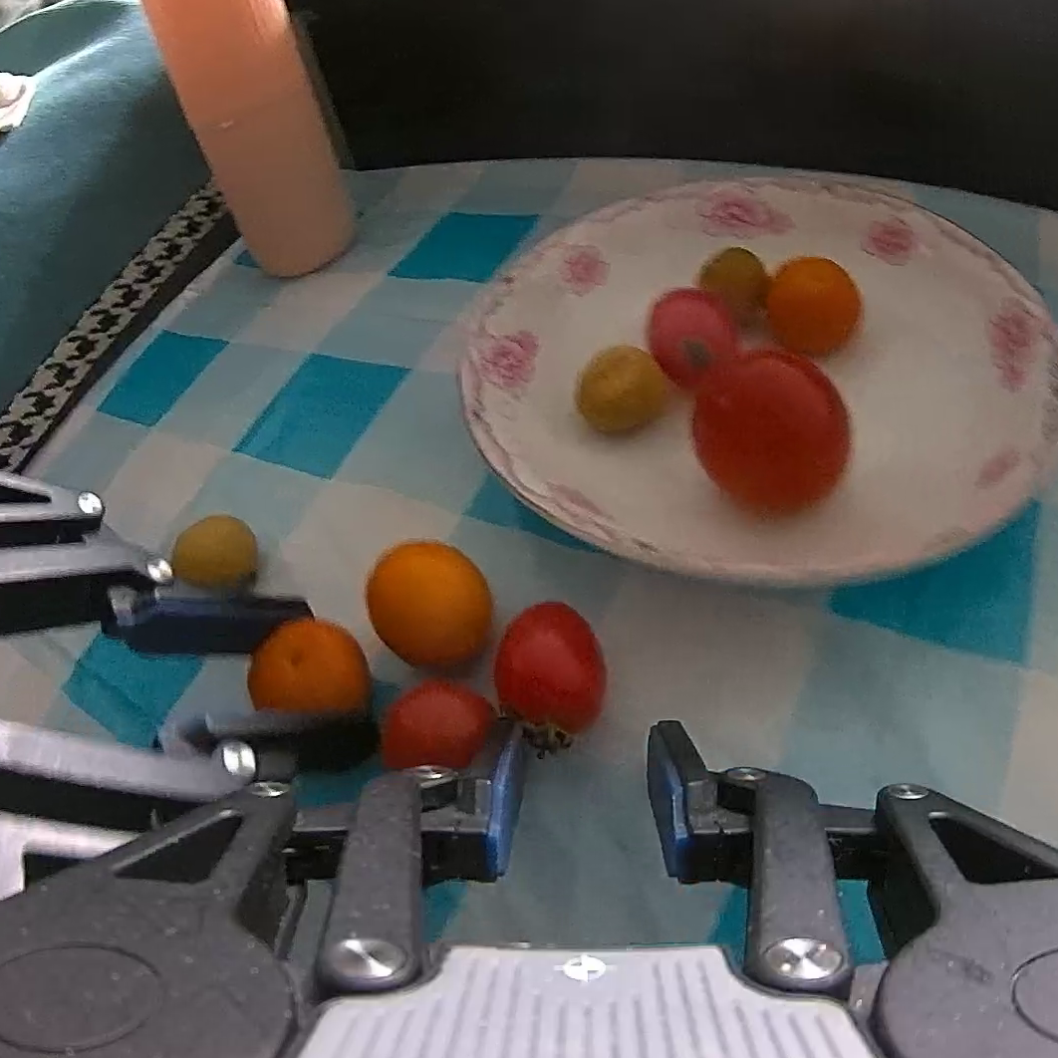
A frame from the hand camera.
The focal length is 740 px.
Q: Which side of the image should the smaller red tomato at <691, 331> move toward to become horizontally centred?
A: left
Q: Would the gripper, opening to 2 cm, be wide enough for the large red tomato at <769, 424>?
A: nope
Q: Pretend the robot grabs the large red tomato at <769, 424> and brings it to the oval red cherry tomato at <548, 659>. Does the gripper carry it left or right in the frame?
A: left
Q: Relative to where the oval red cherry tomato at <548, 659> is in the frame, is the large red tomato at <769, 424> up or down?
A: up
